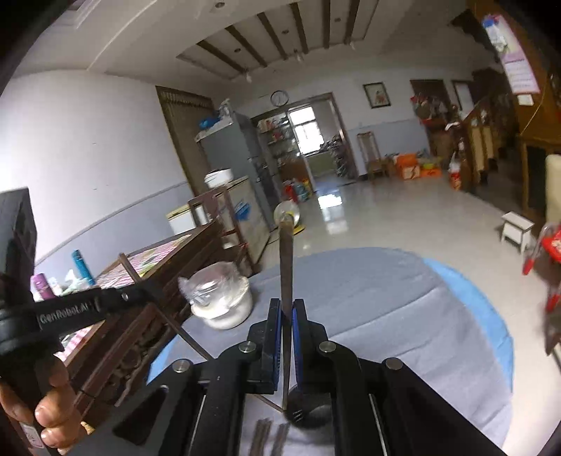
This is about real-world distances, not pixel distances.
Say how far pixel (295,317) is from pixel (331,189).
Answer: ~468 cm
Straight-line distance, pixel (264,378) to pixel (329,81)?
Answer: ~496 cm
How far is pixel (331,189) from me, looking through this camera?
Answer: ~449 cm
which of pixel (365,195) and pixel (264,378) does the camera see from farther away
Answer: pixel (365,195)
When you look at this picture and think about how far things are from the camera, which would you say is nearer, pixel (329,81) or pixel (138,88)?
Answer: pixel (138,88)
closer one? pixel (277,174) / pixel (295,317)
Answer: pixel (295,317)
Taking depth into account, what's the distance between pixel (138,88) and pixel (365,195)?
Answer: ~377 cm
